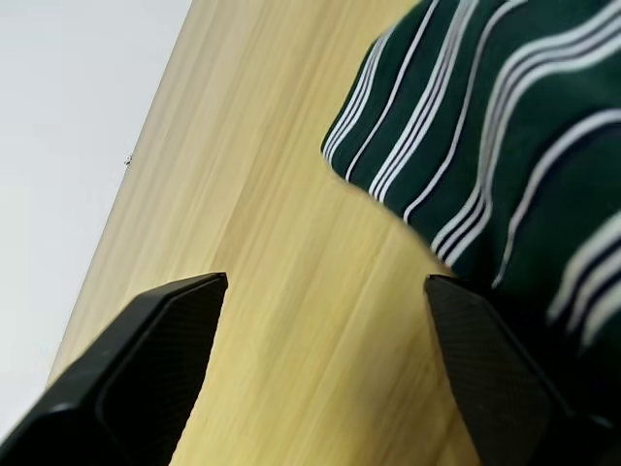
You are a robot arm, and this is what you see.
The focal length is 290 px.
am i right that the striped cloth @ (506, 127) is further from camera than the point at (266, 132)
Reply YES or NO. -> NO
